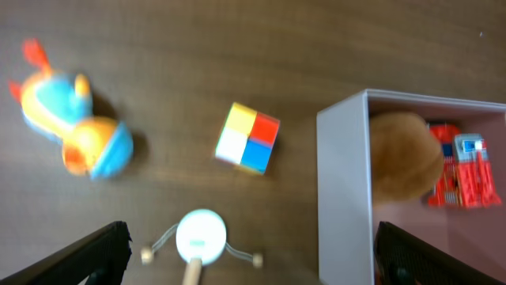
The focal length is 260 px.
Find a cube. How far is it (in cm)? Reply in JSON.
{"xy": [248, 135], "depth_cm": 24.0}
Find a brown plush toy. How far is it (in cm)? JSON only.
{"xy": [406, 153], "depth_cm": 24.5}
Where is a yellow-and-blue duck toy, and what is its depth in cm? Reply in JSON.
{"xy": [53, 97], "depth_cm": 20.7}
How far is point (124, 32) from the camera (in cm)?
27.6
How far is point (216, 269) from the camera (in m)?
0.265
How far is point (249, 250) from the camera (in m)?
0.275
